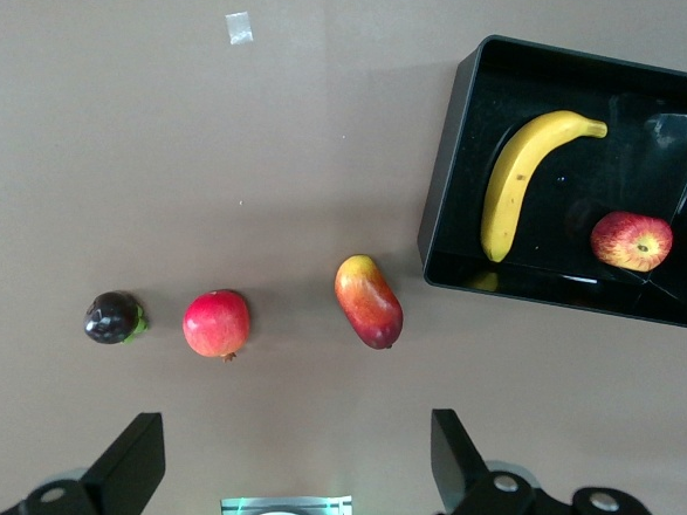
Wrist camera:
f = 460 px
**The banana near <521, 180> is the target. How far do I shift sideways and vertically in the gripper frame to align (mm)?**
It's 220 millimeters right and 108 millimeters up in the gripper's frame.

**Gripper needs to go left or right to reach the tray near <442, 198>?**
The answer is right.

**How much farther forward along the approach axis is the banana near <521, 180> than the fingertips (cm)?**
The banana near <521, 180>: 34.0 centimeters.

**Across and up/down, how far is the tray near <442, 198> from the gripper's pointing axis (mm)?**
In the gripper frame, pointing the fingers straight at the tray near <442, 198> calls for a shift of 120 millimeters right and 87 millimeters up.

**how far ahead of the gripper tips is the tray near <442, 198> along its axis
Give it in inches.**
About 11.2 inches.

